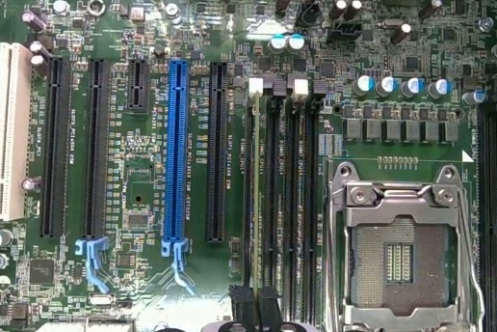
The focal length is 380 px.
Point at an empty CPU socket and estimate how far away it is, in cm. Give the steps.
Location: (405, 259)
Edges: (327, 252), (473, 257)
Span in pixels = √((473 − 327)² + (257 − 252)²) = 146 px
Actual span ≈ 7.6 cm
Distance = focal length × actual span ÷ span in pixels = 380 × 7.6 ÷ 146 = 19.8 cm
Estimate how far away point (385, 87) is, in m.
0.194
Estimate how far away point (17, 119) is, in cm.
18.5
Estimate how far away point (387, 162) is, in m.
0.200
